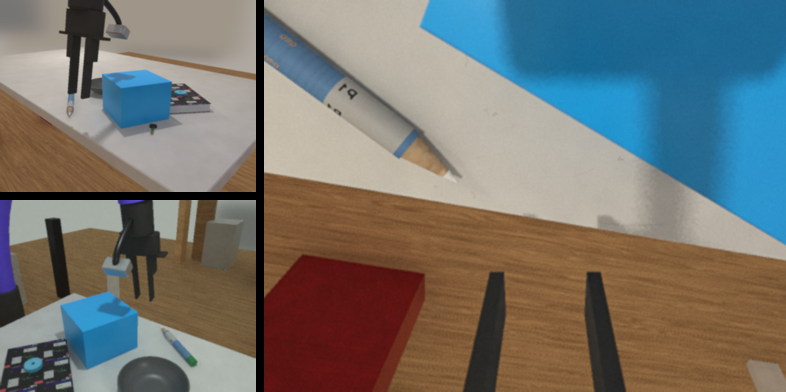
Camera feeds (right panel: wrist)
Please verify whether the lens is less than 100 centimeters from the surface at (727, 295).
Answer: nope
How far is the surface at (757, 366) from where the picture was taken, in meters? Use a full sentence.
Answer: From the viewpoint of this photo, the surface at (757, 366) is 1.583 meters away.
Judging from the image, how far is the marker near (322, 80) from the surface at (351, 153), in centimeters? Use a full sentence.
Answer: The estimated distance from the surface at (351, 153) to the marker near (322, 80) is 4.9 centimeters.
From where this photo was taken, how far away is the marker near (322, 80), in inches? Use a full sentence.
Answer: The estimated depth of the marker near (322, 80) from the camera is 7.2 inches.
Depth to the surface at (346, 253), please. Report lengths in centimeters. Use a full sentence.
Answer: Relative to the camera, the surface at (346, 253) sits at a depth of 147.9 centimeters.
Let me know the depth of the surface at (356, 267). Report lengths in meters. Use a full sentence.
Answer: The camera is separated from the surface at (356, 267) by 1.475 meters.
